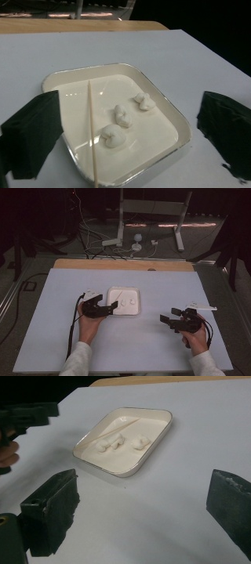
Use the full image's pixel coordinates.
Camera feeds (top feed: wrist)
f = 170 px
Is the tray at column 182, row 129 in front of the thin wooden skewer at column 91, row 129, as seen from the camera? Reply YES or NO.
NO
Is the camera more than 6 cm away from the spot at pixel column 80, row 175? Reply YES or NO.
YES
